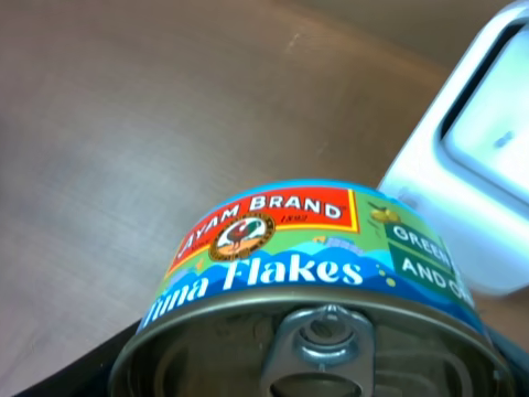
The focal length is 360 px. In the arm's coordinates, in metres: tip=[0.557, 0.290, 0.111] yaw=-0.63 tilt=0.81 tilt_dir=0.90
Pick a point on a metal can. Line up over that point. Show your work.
Metal can: at (312, 304)
Going straight down, the gripper lands at: (309, 328)
Gap right in the picture: about -0.001 m
Gap up in the picture: about 0.002 m
Picture right, in the arm's axes = (cos(yaw), sin(yaw)) = (cos(-0.63), sin(-0.63)) = (0.808, -0.589)
Picture up, in the arm's axes = (-sin(yaw), cos(yaw)) = (0.589, 0.808)
Move = gap right * picture right + gap up * picture up = -0.001 * (0.808, -0.589) + 0.002 * (0.589, 0.808) = (0.000, 0.002) m
Target = tip + move = (0.557, 0.290) + (0.000, 0.002) = (0.557, 0.292) m
Distance to move = sqrt(0.000^2 + 0.002^2) = 0.002 m
Lined up before moving (within 0.02 m)? 0.002 < 0.02, so yes
